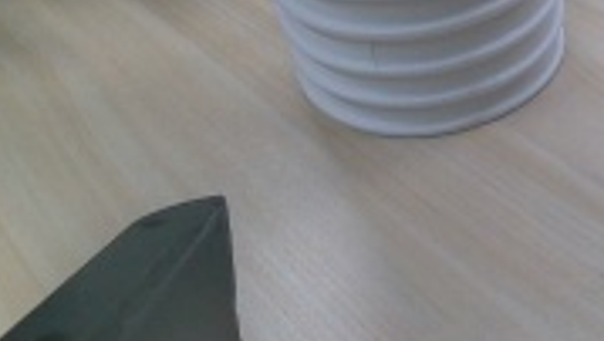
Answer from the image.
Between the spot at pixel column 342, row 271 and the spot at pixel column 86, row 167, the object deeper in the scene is the spot at pixel column 86, row 167.
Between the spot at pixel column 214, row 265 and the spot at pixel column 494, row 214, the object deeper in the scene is the spot at pixel column 494, row 214.
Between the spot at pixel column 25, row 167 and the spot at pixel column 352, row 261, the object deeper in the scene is the spot at pixel column 25, row 167.
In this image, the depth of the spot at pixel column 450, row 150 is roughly 8.0 inches.
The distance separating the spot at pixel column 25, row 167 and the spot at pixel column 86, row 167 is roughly 0.8 inches.
